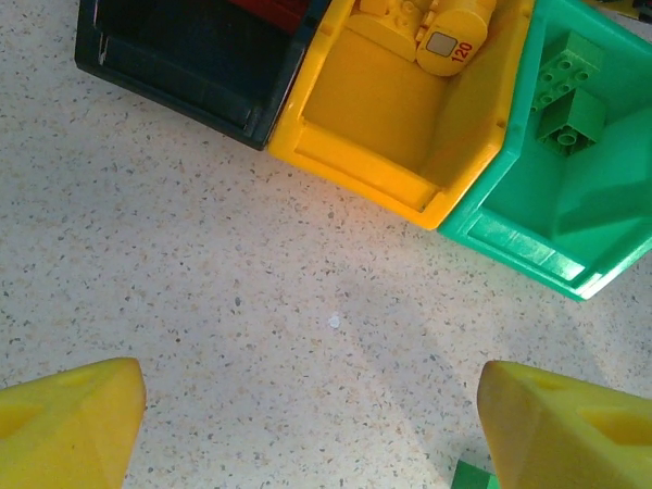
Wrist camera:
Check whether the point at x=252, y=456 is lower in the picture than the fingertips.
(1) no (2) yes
(2)

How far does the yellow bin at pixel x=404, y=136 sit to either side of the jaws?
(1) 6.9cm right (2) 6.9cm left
(1)

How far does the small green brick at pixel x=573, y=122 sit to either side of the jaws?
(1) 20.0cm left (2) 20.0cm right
(2)

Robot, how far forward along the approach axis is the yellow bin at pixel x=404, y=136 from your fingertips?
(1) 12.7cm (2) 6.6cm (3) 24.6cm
(3)

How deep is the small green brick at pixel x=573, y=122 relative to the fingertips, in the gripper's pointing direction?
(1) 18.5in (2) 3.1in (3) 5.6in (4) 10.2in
(4)

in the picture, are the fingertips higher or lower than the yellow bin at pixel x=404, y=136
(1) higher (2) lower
(2)

